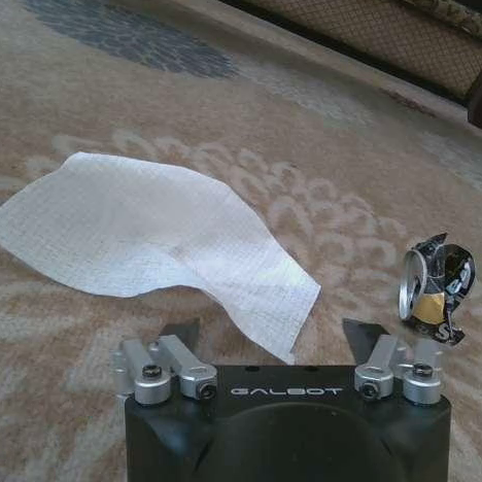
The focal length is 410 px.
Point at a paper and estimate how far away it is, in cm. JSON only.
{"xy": [109, 225], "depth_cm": 23.7}
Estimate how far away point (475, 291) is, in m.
0.378
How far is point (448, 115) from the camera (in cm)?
134.6
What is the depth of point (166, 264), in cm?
23.7
